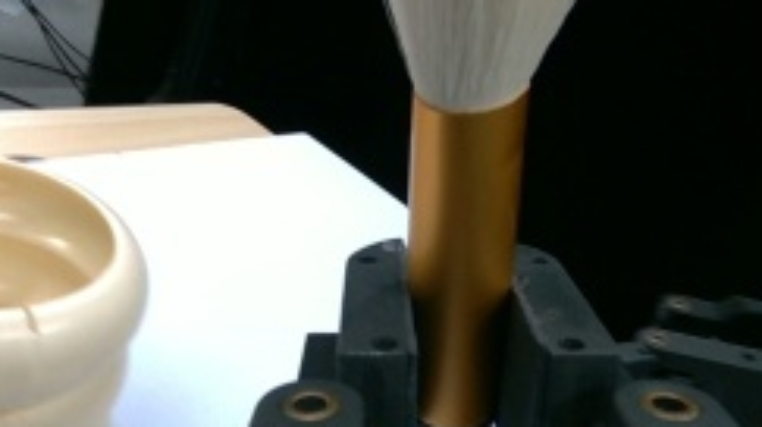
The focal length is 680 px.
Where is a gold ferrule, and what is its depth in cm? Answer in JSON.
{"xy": [468, 145], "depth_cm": 8.2}
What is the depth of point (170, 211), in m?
0.429
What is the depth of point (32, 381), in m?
0.182
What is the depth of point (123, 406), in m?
0.292
